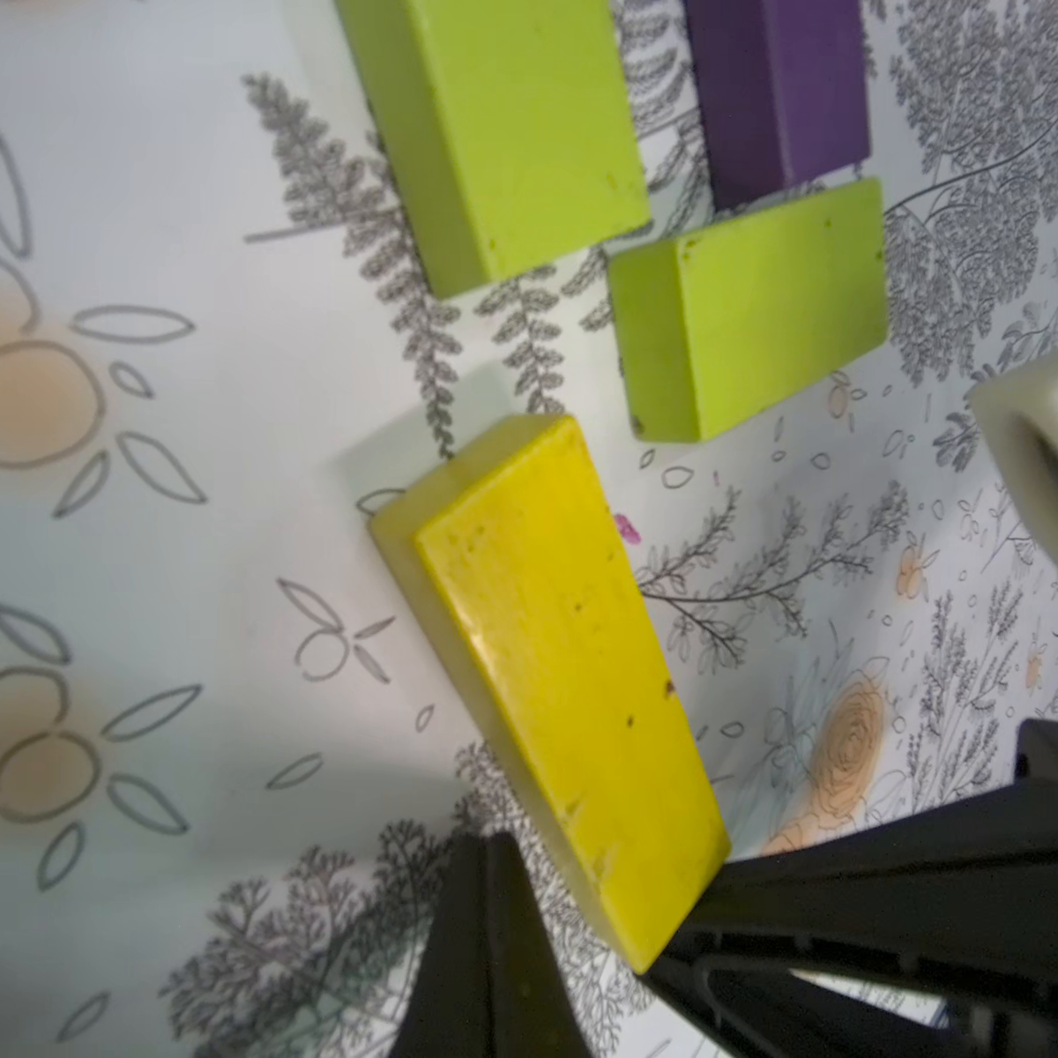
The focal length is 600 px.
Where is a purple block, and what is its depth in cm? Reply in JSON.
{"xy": [777, 53], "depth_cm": 9.3}
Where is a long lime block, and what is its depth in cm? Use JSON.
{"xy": [495, 85], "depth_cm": 6.7}
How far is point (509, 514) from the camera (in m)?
0.077
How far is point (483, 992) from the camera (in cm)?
6.6
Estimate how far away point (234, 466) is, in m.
0.070
